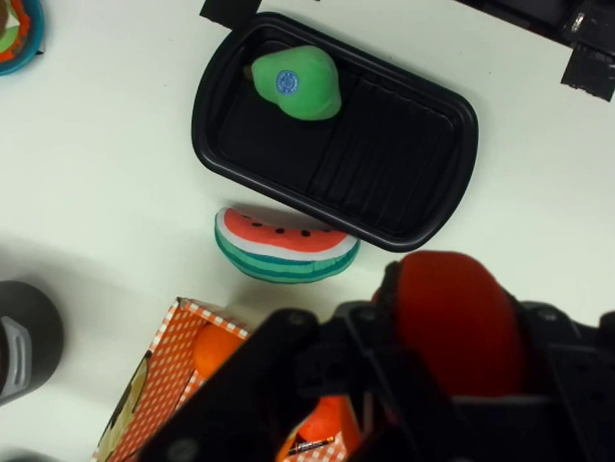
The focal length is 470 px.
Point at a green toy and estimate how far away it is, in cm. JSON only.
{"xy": [294, 74], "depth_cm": 38.9}
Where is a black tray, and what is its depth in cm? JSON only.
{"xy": [368, 169], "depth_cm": 44.5}
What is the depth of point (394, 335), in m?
0.117
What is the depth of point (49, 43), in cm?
45.9
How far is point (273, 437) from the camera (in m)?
0.106
